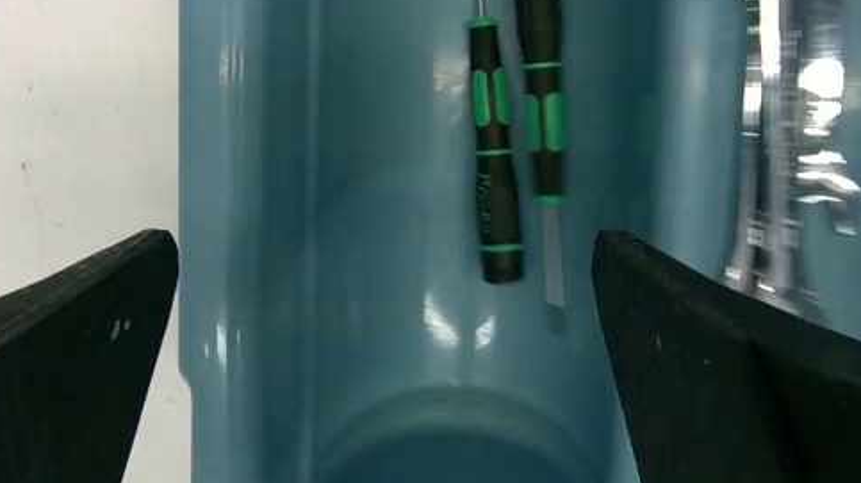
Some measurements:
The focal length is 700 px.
- how far do the fingers have to go forward to get to the precision screwdriver @ [498, 198]
A: 42 millimetres B: 75 millimetres C: 132 millimetres D: 232 millimetres
- B: 75 millimetres
- how much do we shift the wrist sideways to center the fingers on the precision screwdriver @ [498, 198]
A: 39 millimetres left B: 39 millimetres right
- B: 39 millimetres right
